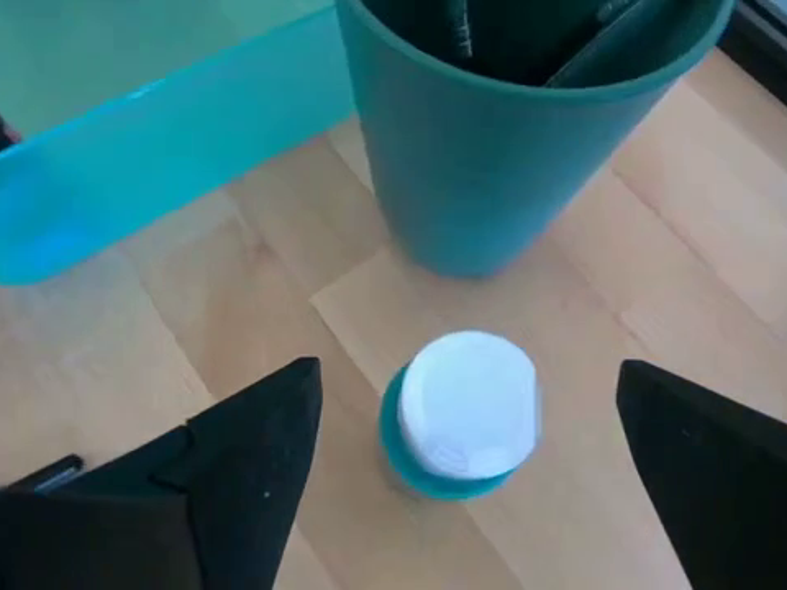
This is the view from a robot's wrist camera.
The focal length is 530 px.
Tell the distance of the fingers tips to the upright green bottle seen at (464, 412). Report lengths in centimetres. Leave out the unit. 1.4
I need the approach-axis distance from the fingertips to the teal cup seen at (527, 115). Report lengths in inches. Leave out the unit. 0.4
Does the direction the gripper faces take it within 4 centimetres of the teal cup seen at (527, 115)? no
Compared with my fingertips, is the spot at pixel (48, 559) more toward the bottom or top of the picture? bottom
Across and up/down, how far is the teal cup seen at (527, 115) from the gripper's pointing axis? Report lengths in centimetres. 0.8 to the right, 5.1 up
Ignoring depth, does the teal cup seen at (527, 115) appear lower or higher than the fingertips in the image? higher
